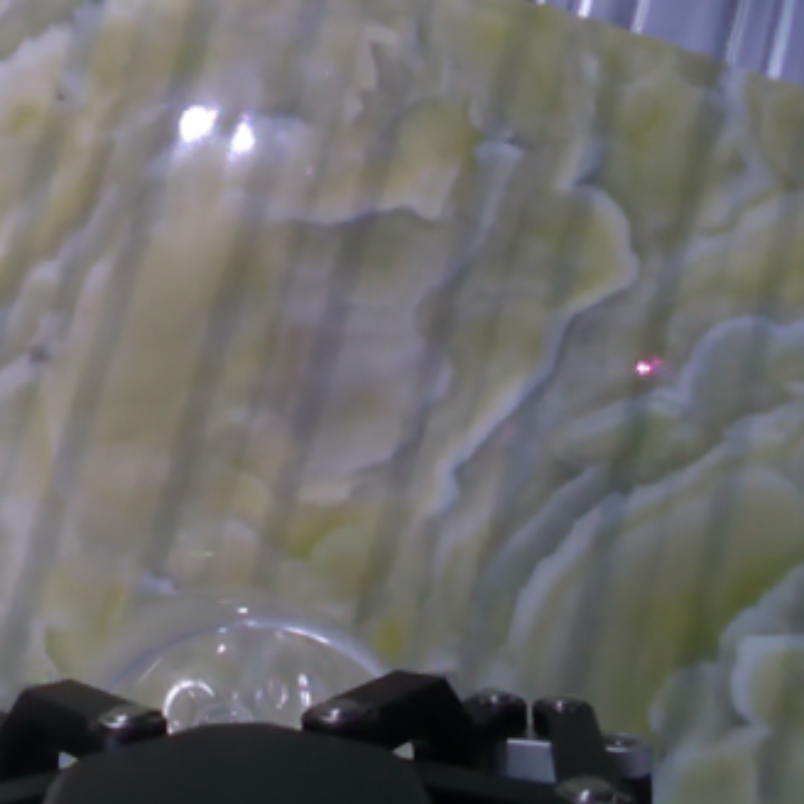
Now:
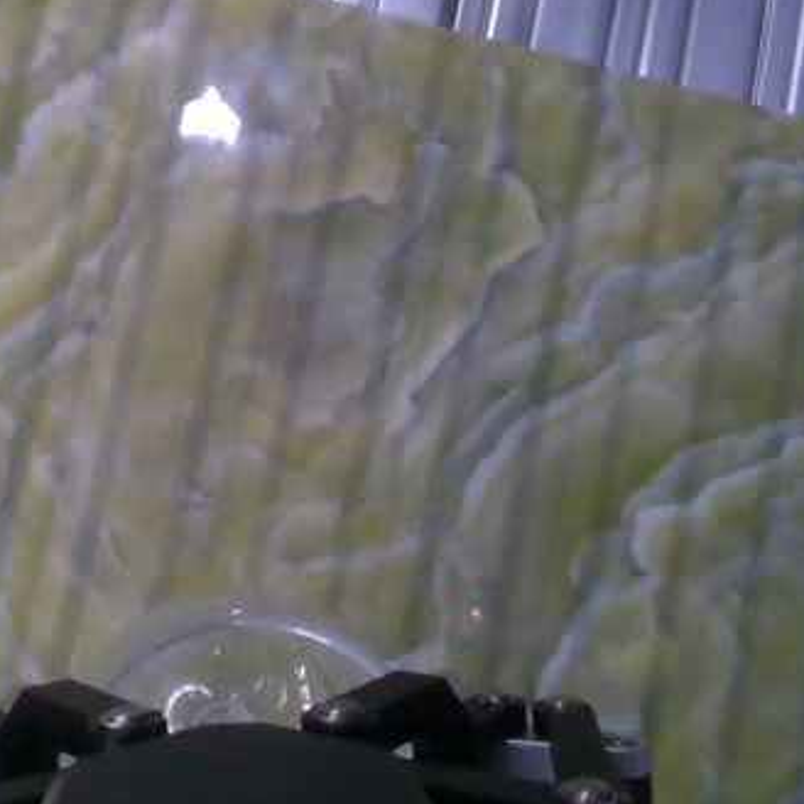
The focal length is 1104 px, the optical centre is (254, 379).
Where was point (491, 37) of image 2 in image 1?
[585, 15]
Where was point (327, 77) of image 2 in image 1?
[370, 51]
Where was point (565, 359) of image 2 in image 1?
[657, 434]
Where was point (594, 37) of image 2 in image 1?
[714, 25]
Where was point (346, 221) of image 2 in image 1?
[383, 238]
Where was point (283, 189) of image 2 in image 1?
[304, 192]
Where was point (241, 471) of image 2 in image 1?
[226, 557]
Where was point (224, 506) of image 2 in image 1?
[200, 601]
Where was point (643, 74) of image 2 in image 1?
[775, 75]
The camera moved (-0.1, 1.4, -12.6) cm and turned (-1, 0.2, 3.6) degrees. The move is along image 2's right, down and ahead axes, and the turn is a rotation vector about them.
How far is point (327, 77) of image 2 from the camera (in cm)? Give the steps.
Same point in image 1: (370, 51)
Lens distortion: small
With the camera's turn undone = (370, 51) rotated by (1, -0.2, -3.6) degrees = (345, 23)
Parallax in y = 23 − 77 = -54 px
Pixels from centre = 23 − 379 = -356 px
Depth = (focal length × move down − pixels from centre × move ahead) / parallax = (1104 × 1.4 − (-356) × (-12.6)) / (-54) = (1545.6 − 4485.6) / (-54) = -2940 / (-54) = 54.4 cm
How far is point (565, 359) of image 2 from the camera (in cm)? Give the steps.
Same point in image 1: (657, 434)
Lens distortion: small
With the camera's turn undone = (657, 434) rotated by (1, -0.2, -3.6) degrees = (654, 389)
Parallax in x = 654 − 565 = 89 px
Pixels from centre = 654 − 254 = 400 px
Depth = (focal length × move right − pixels from centre × move ahead) / parallax = (1104 × (-0.1) − 400 × (-12.6)) / 89 = (-110.4 − (-5040)) / 89 = 4929.6 / 89 = 55.4 cm
